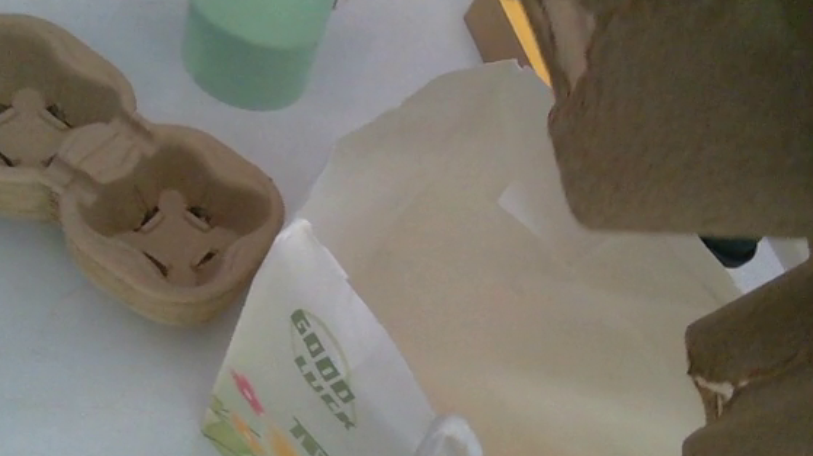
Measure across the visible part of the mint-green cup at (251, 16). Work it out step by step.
Actual size ≈ 9.6 cm
Edges: (190, 10), (324, 24)
Size in pixels = √((324 - 190)² + (24 - 10)²) = 135 px
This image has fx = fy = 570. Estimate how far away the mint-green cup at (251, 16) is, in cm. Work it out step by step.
Depth = focal length · actual size / size in pixels = 570 · 9.6 / 135 = 40.5 cm
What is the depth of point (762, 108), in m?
0.070
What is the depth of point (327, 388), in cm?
16.4
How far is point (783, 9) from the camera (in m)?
0.064
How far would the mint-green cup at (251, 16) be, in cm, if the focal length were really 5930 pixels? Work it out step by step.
Depth = focal length · actual size / size in pixels = 5930 · 9.6 / 135 = 421.7 cm
